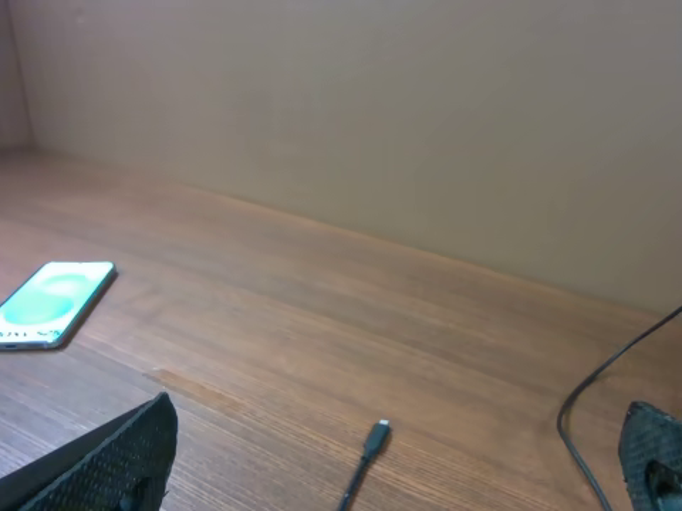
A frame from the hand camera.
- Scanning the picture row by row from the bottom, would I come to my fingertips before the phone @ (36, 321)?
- Yes.
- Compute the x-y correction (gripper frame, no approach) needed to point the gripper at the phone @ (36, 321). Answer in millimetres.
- It's 314 mm to the left and 144 mm down.
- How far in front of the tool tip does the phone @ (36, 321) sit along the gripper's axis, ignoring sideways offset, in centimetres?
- The phone @ (36, 321) is 25.9 cm ahead.
